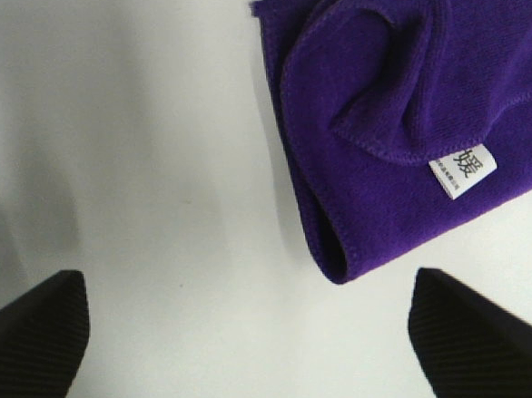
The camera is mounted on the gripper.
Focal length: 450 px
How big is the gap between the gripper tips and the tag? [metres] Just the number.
0.150

